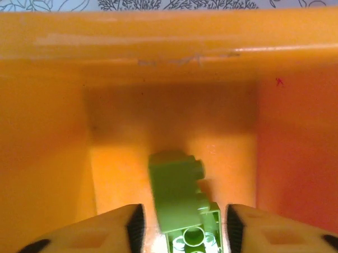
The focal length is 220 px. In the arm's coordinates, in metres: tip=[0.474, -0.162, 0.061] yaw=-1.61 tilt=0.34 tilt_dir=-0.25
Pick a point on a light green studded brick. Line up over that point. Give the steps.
Light green studded brick: pixel (177, 184)
Spot straight below the gripper: (184, 206)
Error right in the picture ≈ -0.002 m
Error up in the picture ≈ 0.009 m
Picture right, in the arm's axes = (cos(yaw), sin(yaw)) = (cos(-1.61), sin(-1.61)) = (-0.039, -0.999)
Picture up, in the arm's axes = (-sin(yaw), cos(yaw)) = (0.999, -0.039)
Move = error right × picture right + error up × picture up = -0.002 × (-0.039, -0.999) + 0.009 × (0.999, -0.039) = (0.009, 0.002) m
Goal = tip + move = (0.474, -0.162) + (0.009, 0.002) = (0.483, -0.160) m
Length of the move = √(0.009² + 0.002²) = 0.009 m
Lined up already (within 0.02 m)? 0.009 < 0.02, so yes
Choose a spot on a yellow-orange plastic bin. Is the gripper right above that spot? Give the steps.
Yellow-orange plastic bin: pixel (168, 39)
Spot straight below the gripper: (184, 206)
Error right in the picture ≈ -0.005 m
Error up in the picture ≈ 0.060 m
Picture right, in the arm's axes = (cos(yaw), sin(yaw)) = (cos(-1.61), sin(-1.61)) = (-0.039, -0.999)
Picture up, in the arm's axes = (-sin(yaw), cos(yaw)) = (0.999, -0.039)
Move = error right × picture right + error up × picture up = -0.005 × (-0.039, -0.999) + 0.060 × (0.999, -0.039) = (0.060, 0.003) m
Goal = tip + move = (0.474, -0.162) + (0.060, 0.003) = (0.534, -0.159) m
Length of the move = √(0.060² + 0.003²) = 0.060 m
Lined up (within 0.02 m)? 0.060 ≥ 0.02, so no
